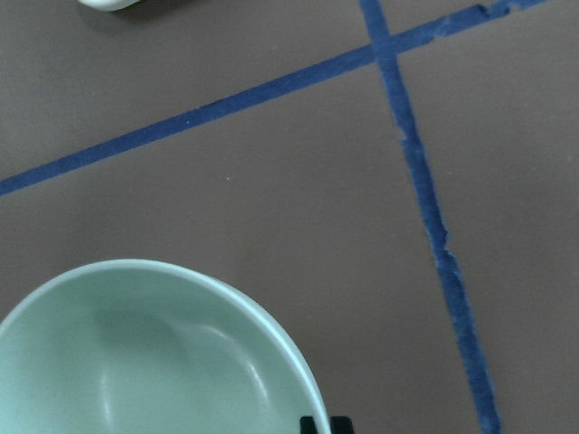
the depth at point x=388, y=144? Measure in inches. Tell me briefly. 8.2 inches from the camera.
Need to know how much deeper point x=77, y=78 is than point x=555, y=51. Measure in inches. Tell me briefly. Close to 2.9 inches.
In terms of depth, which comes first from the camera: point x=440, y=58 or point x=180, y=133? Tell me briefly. Closer: point x=440, y=58
